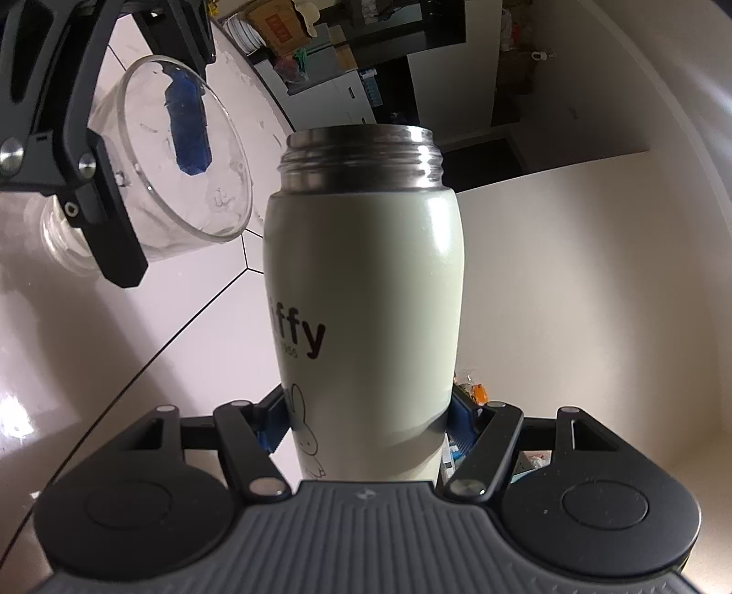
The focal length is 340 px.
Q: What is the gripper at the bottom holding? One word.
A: Bottle
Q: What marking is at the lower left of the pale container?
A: There is a simple line drawing with long, rabbit-like ears.
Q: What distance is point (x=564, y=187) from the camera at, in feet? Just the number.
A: 4.3
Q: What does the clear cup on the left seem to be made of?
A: Glass or clear plastic
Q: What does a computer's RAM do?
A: Temporarily stores data in use
